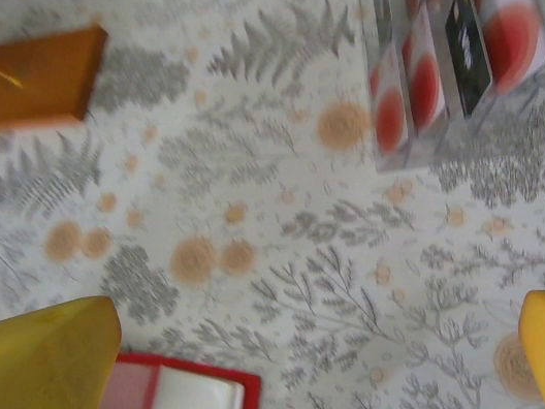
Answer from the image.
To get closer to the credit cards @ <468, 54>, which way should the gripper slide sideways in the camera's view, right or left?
Right
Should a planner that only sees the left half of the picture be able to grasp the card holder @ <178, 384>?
Yes
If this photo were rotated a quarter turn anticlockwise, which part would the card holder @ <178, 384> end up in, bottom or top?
Bottom
